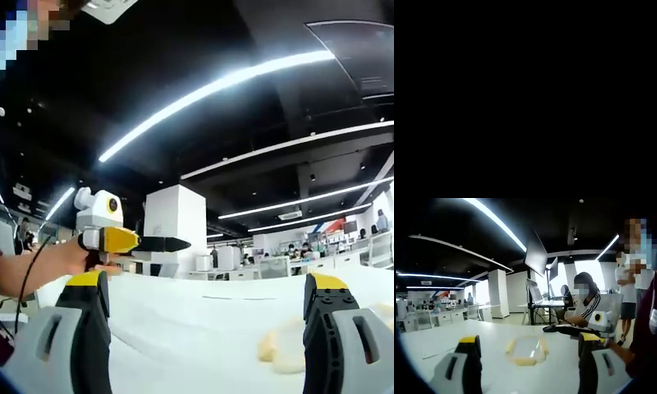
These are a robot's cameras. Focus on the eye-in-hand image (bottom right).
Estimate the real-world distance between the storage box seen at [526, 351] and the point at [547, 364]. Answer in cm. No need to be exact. About 12cm
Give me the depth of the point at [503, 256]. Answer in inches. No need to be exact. About 133in
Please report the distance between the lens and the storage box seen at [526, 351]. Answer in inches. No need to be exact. About 12in
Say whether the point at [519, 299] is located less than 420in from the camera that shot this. Yes
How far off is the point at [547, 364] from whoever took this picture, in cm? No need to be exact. About 20cm
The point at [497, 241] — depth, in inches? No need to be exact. About 92in
